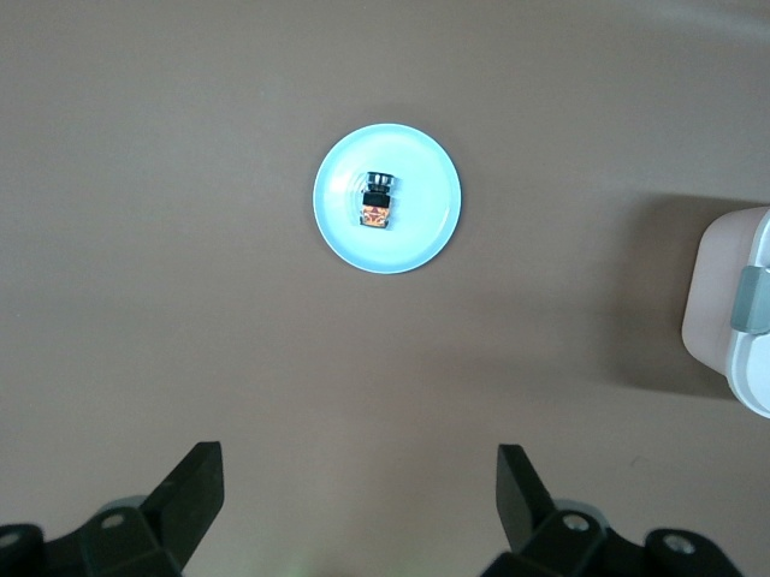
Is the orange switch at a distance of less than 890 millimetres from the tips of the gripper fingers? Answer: Yes.
